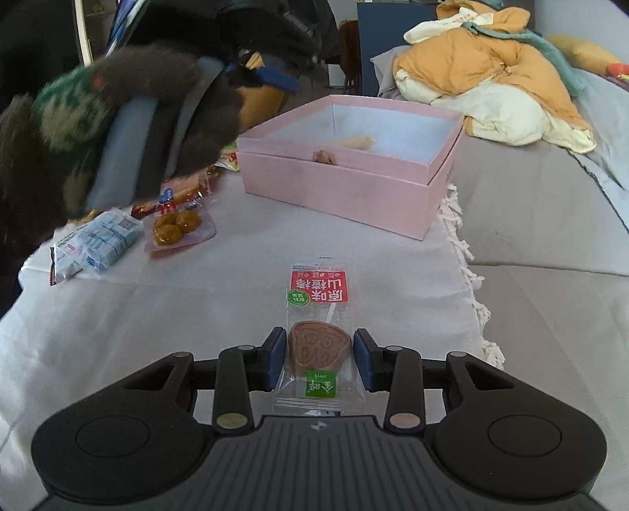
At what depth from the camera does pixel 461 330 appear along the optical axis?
0.166m

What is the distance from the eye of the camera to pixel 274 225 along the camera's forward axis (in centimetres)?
26.1

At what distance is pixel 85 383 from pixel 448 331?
257 millimetres

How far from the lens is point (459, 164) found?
495mm

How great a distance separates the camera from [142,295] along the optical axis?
0.212 m

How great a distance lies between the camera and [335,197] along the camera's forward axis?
24.8cm

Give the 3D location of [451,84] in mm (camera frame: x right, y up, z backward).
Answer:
(392, 535, -678)

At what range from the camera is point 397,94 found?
0.993m

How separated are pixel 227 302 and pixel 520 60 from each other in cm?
104.5

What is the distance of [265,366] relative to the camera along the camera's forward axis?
89 millimetres

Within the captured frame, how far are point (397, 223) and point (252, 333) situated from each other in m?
0.140

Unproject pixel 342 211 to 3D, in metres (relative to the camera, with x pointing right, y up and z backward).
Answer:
(0.021, 0.048, -0.254)

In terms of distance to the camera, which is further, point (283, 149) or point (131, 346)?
point (283, 149)

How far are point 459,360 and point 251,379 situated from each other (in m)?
0.066

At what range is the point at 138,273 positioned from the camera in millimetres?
232

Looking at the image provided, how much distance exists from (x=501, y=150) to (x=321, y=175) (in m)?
0.524

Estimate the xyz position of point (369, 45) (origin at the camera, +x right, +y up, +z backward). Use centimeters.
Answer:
(25.4, 109.9, -113.7)

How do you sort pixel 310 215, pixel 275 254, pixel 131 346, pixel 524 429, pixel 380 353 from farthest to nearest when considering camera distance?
pixel 310 215
pixel 275 254
pixel 131 346
pixel 380 353
pixel 524 429

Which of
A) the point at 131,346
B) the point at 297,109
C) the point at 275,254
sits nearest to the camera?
the point at 131,346

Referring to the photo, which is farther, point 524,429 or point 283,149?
point 283,149

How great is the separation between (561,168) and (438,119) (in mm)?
422

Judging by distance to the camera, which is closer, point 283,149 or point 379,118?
point 283,149

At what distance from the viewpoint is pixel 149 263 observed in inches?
9.48
